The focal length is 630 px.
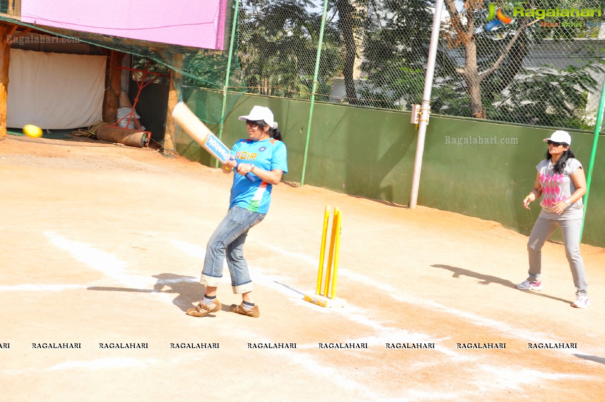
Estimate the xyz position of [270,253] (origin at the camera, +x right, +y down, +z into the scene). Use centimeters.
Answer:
(-42, 69, 823)

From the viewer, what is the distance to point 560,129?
1066 centimetres

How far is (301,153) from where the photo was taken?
1494cm

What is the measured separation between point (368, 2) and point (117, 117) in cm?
1139

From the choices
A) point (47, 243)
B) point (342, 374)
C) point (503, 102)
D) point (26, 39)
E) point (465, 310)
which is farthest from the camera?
point (26, 39)

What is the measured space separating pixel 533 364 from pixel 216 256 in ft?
8.95

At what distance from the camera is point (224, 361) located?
178 inches

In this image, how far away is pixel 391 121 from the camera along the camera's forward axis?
1306cm

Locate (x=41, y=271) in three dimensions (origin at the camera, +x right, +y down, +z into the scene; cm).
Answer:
(-269, 72, 648)

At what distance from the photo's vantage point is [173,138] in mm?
18438

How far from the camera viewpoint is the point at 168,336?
493 centimetres

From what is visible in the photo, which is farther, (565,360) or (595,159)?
(595,159)

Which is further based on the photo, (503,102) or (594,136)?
(503,102)

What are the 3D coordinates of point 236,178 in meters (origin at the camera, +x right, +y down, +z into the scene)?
(-0.57, -0.20, 5.50)

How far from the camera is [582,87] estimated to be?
11.1 m

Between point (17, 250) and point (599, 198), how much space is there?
848cm

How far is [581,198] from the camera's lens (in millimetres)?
6863

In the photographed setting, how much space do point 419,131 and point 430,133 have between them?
28 centimetres

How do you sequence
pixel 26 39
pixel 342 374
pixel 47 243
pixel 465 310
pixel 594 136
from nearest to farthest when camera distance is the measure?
pixel 342 374 < pixel 465 310 < pixel 47 243 < pixel 594 136 < pixel 26 39

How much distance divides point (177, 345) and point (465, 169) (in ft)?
27.3

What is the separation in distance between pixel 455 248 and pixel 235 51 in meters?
9.41

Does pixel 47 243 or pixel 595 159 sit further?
pixel 595 159

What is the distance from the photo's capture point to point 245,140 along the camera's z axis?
5664mm
